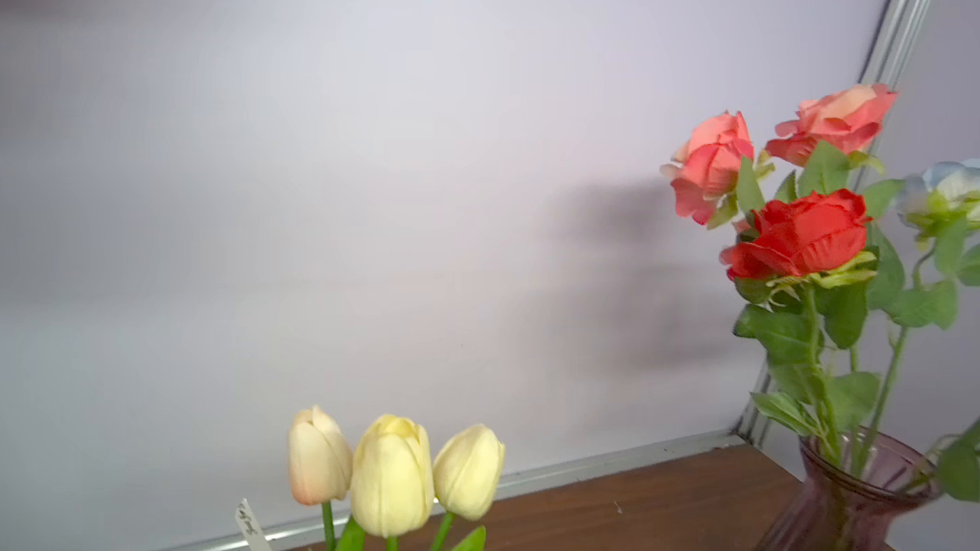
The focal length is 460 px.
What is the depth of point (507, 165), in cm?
47.4
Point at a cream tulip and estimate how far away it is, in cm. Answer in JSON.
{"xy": [320, 448], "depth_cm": 22.3}
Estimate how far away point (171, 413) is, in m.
0.472
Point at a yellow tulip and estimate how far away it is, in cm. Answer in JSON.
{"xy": [393, 463], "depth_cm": 18.6}
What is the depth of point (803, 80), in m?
0.548
